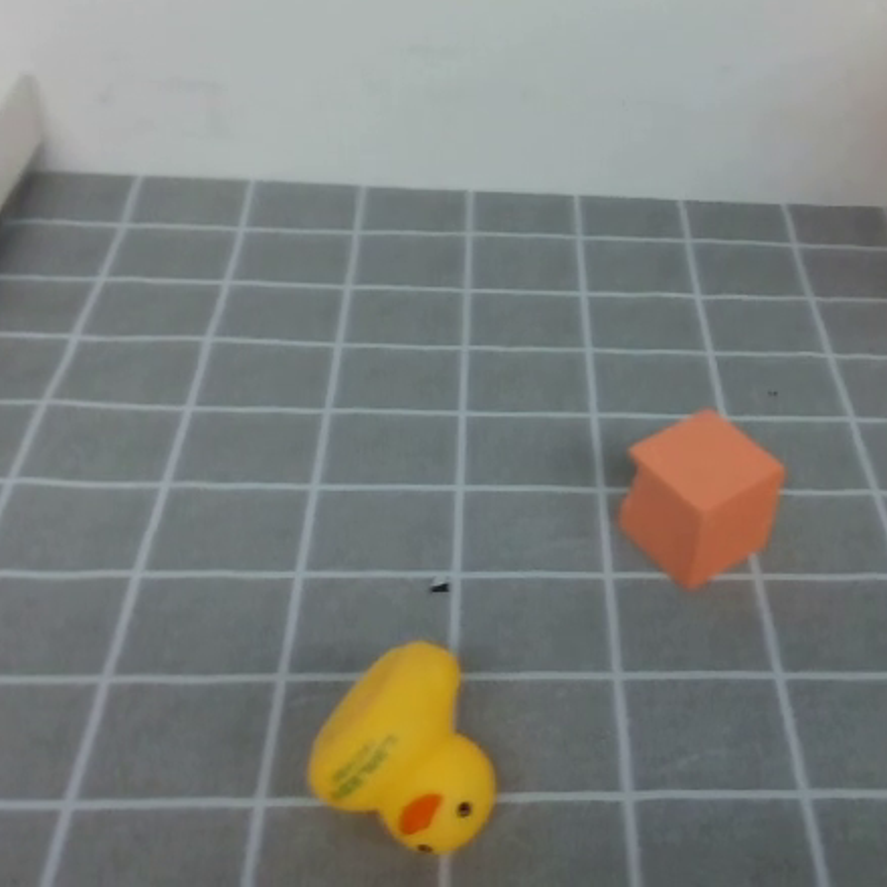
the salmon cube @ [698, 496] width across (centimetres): 5.6
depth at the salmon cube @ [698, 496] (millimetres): 377
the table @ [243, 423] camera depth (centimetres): 44.7
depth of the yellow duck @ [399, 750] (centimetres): 30.0
